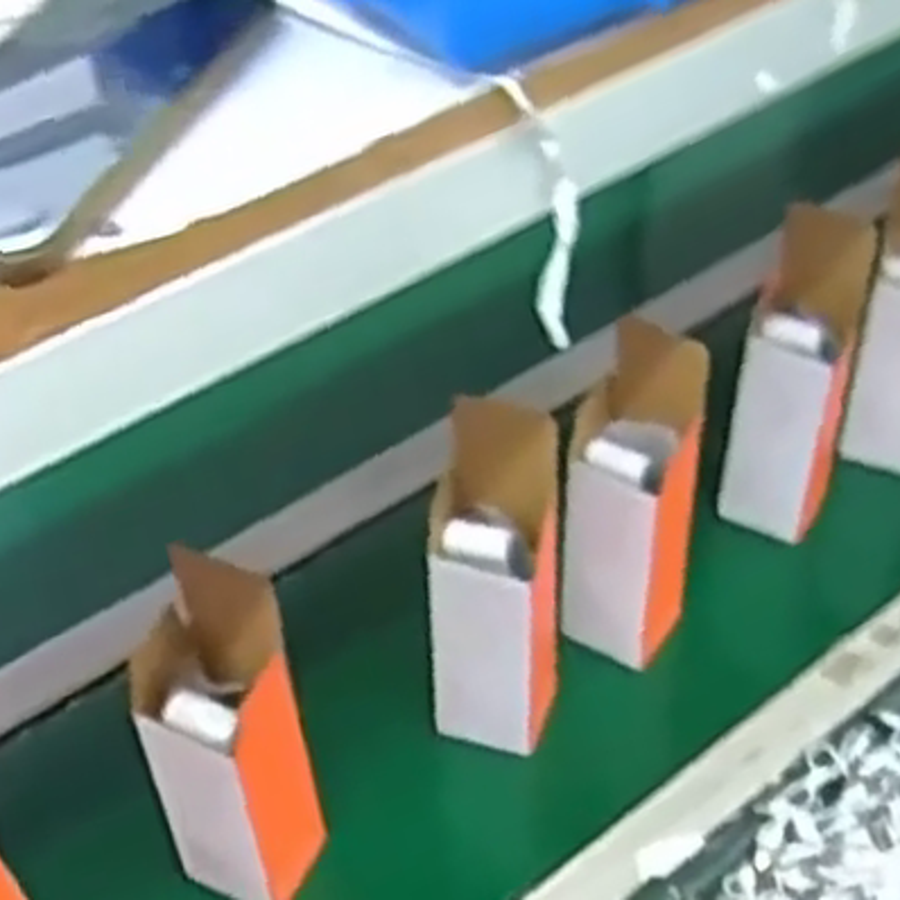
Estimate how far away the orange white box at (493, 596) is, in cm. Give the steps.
Edges: (493, 397), (488, 747)
Actual span ≈ 21.0 cm
Span in pixels = sqrt((493 - 488)^2 + (747 - 397)^2) = 350 px
Focal length ≈ 1430 px
Distance = focal length * actual span / span in pixels = 1430 * 21.0 / 350 = 85.8 cm
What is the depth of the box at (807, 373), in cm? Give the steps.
Edges: (828, 209), (762, 534)
Actual span ≈ 23.2 cm
Span in pixels = sqrt((828 - 762)^2 + (534 - 209)^2) = 332 px
Distance = focal length * actual span / span in pixels = 1430 * 23.2 / 332 = 99.9 cm
